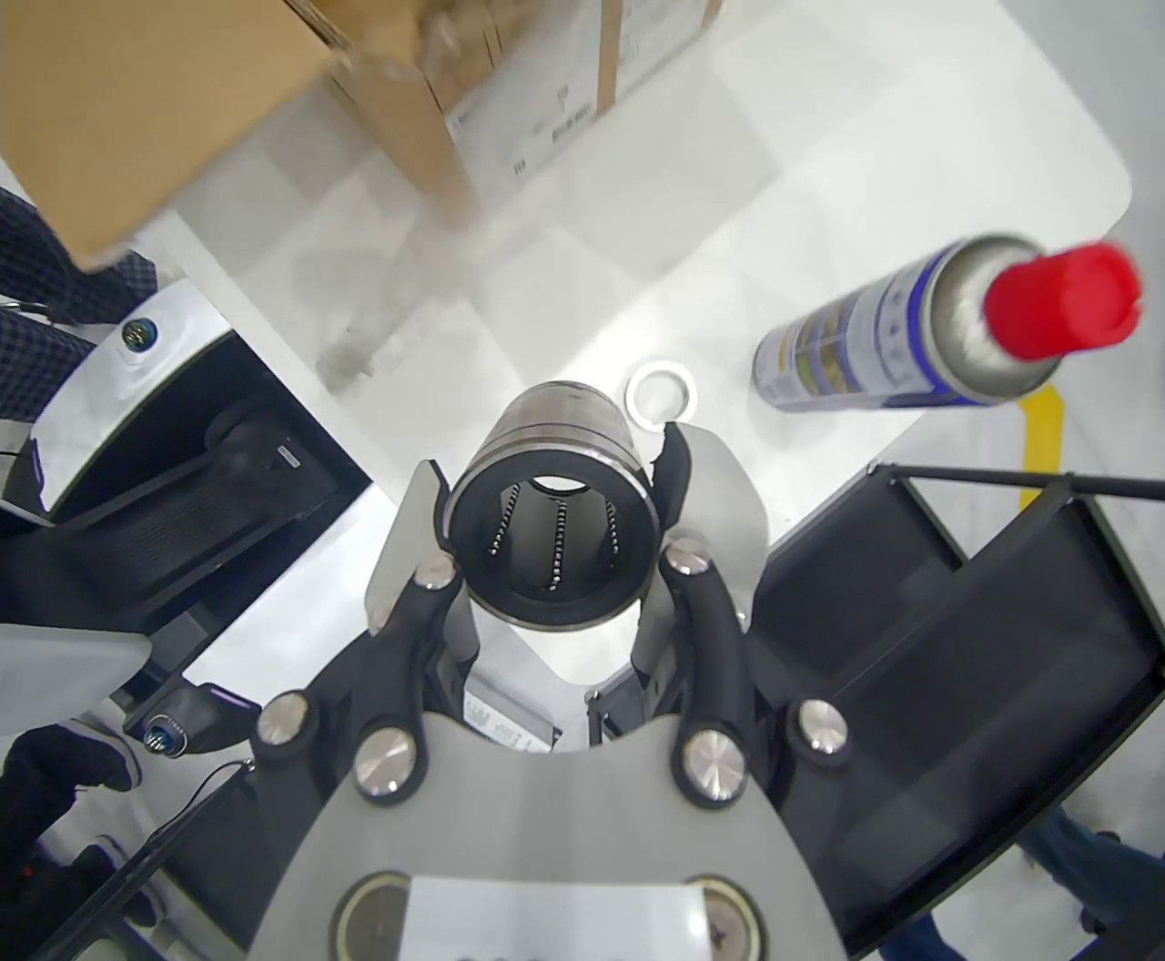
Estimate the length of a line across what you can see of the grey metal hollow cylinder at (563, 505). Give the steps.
Actual span ≈ 4.7 cm
Opposite edges: (453, 547), (645, 475)
Span in pixels = √((645 - 453)² + (547 - 475)²) = 205 px
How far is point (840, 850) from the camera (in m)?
0.53
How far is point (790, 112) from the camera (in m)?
0.28
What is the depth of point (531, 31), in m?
0.18
